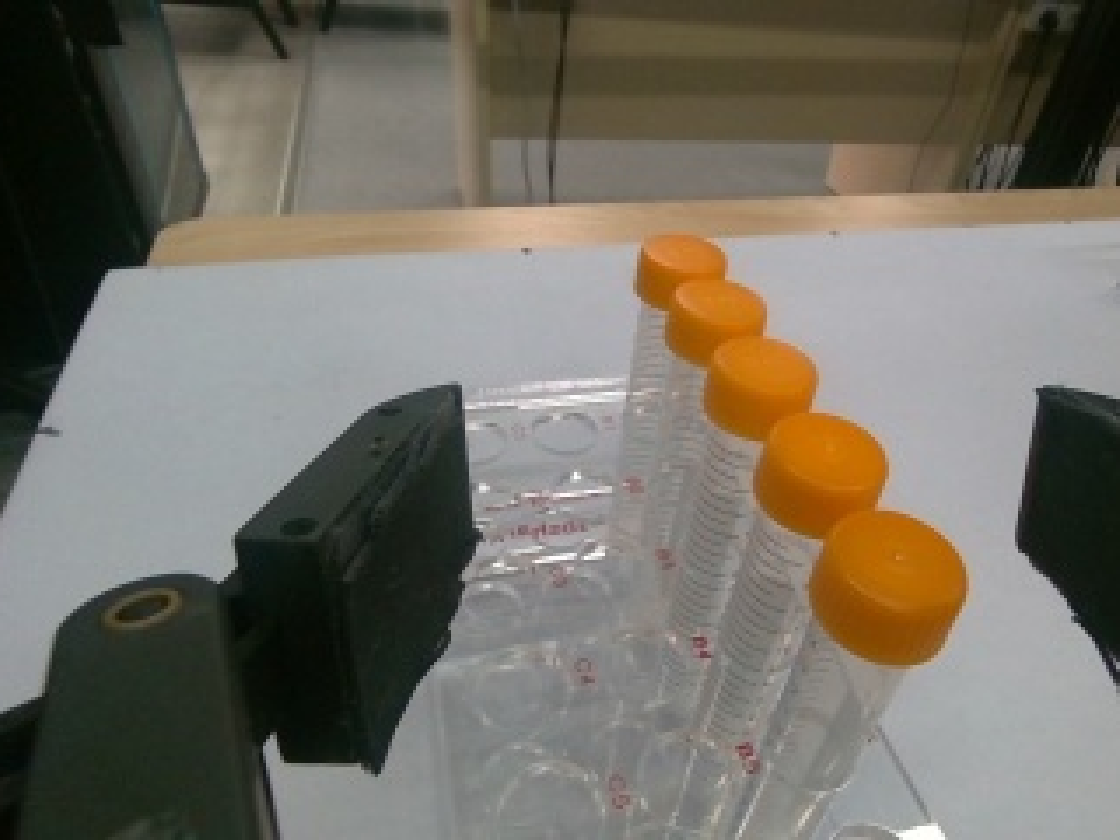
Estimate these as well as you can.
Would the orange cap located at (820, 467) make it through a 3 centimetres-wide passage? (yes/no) Yes.
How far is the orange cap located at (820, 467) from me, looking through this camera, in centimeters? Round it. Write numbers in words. Twelve centimetres.
